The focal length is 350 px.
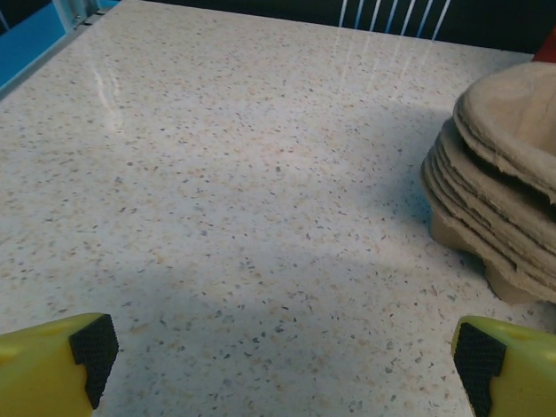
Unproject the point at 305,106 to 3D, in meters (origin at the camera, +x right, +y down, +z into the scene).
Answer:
(0.023, -0.084, 0.286)

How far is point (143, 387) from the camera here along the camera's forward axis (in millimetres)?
146

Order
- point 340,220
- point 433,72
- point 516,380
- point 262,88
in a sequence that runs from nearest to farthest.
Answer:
1. point 516,380
2. point 340,220
3. point 262,88
4. point 433,72

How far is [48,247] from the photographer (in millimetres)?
186

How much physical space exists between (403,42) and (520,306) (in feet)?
1.012

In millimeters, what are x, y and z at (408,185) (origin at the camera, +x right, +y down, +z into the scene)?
(89, -15, 235)

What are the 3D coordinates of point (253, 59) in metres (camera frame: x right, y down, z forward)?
(-0.024, -0.145, 0.333)

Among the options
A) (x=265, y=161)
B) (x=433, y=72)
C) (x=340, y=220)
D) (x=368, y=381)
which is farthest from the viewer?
(x=433, y=72)

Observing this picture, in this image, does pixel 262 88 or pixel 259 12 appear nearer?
pixel 262 88

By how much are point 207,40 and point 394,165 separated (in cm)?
23.4

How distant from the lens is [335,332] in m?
0.167

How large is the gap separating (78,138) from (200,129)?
0.086 metres

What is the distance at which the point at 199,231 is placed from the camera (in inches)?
7.85

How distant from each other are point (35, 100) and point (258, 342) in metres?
0.257

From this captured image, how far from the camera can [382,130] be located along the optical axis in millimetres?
273

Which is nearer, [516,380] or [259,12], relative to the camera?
[516,380]

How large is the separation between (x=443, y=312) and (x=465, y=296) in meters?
0.018

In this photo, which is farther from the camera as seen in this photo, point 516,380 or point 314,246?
point 314,246

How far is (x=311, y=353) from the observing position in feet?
0.525

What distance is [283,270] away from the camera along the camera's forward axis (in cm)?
18.7

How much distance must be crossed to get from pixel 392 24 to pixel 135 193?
1.170ft

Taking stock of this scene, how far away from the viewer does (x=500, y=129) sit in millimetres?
135

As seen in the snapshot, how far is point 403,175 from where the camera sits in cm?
24.2
